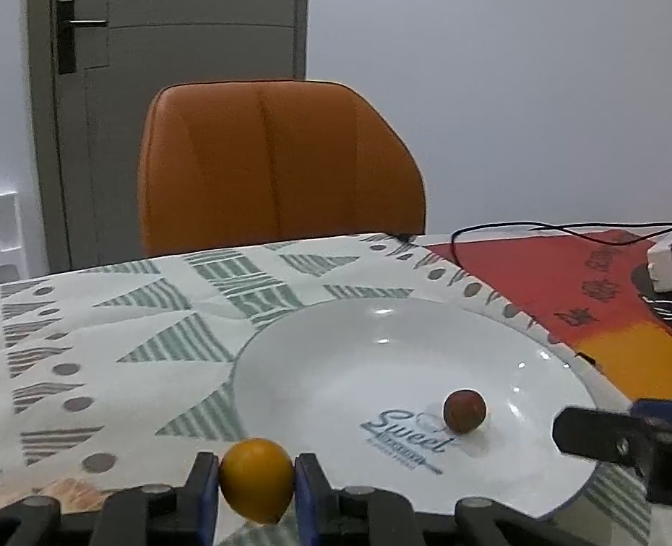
When you look at this picture and think about how far things are from the camera, which would you say is nearer, point (377, 451) or point (553, 175)?
A) point (377, 451)
B) point (553, 175)
A
Is point (451, 341) more remote from the camera than point (459, 211)?
A) Yes
B) No
B
What depth does the camera see point (416, 56) at?
A) 129cm
B) 551cm
C) 1138cm
D) 267cm
A
Is point (158, 250) farther from the camera than point (548, 52), or is it the other way around?
A) point (548, 52)
B) point (158, 250)
A
Point (158, 250) and point (416, 56): distance?
A) 93cm
B) 132cm
A
